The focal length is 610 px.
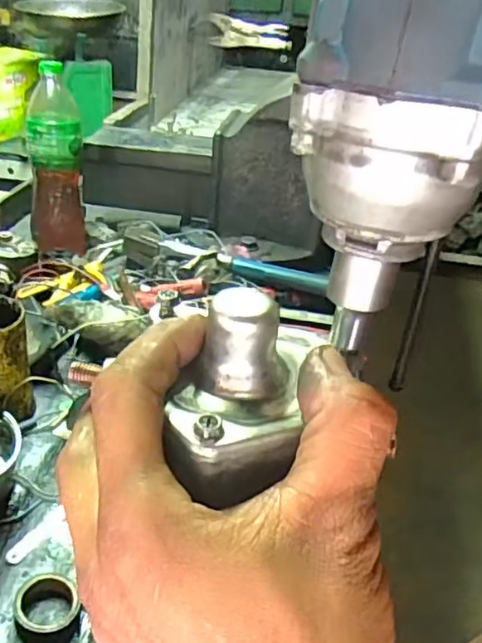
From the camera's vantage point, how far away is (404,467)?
5.911ft

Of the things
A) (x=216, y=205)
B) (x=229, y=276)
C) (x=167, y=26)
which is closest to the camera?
(x=229, y=276)

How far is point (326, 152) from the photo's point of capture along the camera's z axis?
18.0 centimetres

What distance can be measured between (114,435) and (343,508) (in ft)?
0.222

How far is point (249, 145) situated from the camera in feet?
2.938

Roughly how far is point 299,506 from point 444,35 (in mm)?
122

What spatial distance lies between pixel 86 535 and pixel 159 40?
1.547m

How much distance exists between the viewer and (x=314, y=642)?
0.151 m

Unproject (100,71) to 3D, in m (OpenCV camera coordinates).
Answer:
(-0.352, -0.611, 1.548)

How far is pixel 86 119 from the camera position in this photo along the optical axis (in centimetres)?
159.5

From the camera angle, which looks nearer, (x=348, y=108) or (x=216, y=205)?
(x=348, y=108)

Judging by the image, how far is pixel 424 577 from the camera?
1.513 m

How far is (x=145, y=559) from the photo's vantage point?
156 millimetres

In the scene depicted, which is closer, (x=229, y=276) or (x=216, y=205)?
(x=229, y=276)

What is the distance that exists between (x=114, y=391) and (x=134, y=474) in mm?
27

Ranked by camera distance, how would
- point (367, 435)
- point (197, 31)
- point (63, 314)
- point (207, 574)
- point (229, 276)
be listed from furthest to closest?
point (197, 31) → point (229, 276) → point (63, 314) → point (367, 435) → point (207, 574)

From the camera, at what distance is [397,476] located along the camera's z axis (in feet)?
5.872

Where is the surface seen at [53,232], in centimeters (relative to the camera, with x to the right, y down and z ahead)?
(-28.6, -13.2, 91.8)

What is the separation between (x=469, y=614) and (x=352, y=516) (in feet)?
4.952

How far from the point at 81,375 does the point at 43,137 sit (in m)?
0.698

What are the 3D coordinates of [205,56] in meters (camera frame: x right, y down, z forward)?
(-0.115, -0.778, 1.896)

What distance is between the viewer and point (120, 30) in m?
1.745

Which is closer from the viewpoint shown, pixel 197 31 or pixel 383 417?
pixel 383 417
